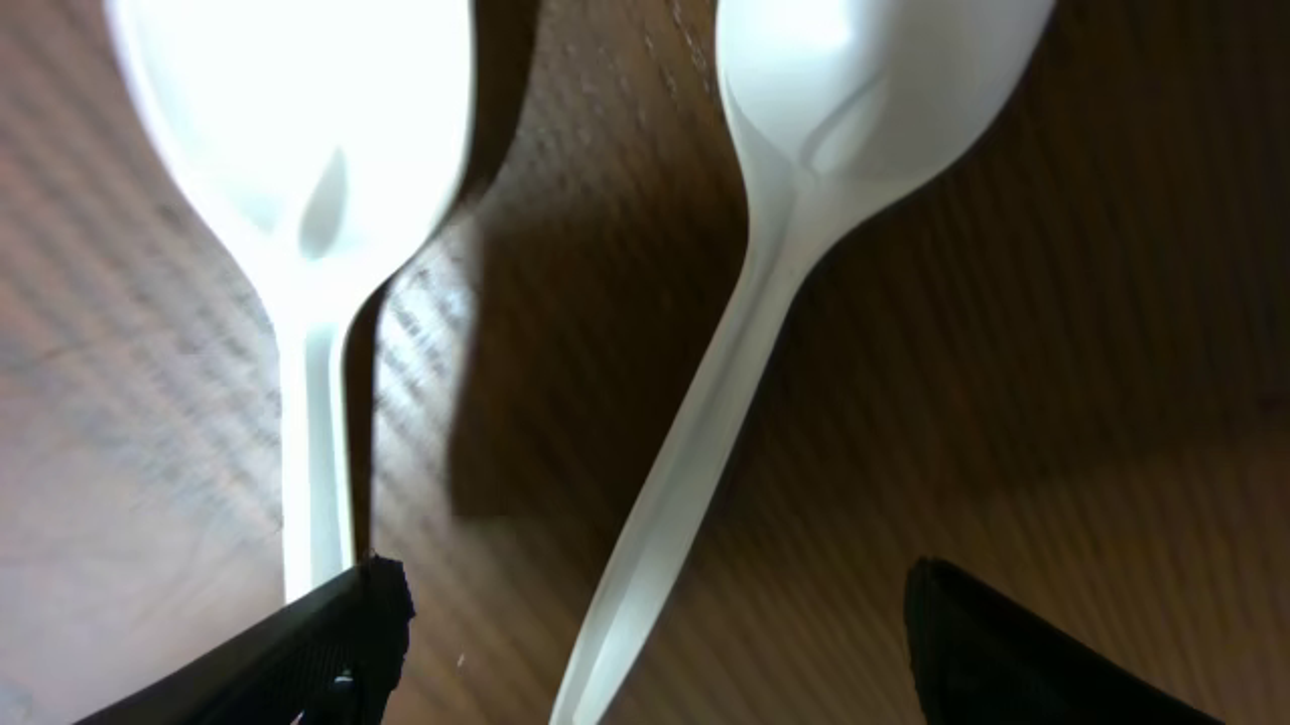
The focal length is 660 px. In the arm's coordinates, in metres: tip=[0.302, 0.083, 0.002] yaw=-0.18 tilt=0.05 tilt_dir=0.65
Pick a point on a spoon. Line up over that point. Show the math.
Spoon: pixel (867, 81)
Where the gripper would land: (641, 534)
Gap right in the image ≈ 0.025 m
Gap up in the image ≈ 0.069 m
Image right, in the arm's axes = (cos(yaw), sin(yaw)) = (cos(-0.18), sin(-0.18)) = (0.984, -0.179)
Image up, in the arm's axes = (-sin(yaw), cos(yaw)) = (0.179, 0.984)
Move = gap right × image right + gap up × image up = 0.025 × (0.984, -0.179) + 0.069 × (0.179, 0.984) = (0.037, 0.063) m
Target = tip + move = (0.302, 0.083) + (0.037, 0.063) = (0.339, 0.146) m
Distance to move = √(0.037² + 0.063²) = 0.073 m
Lined up to begin with (within 0.02 m)? 0.073 ≥ 0.02, so no
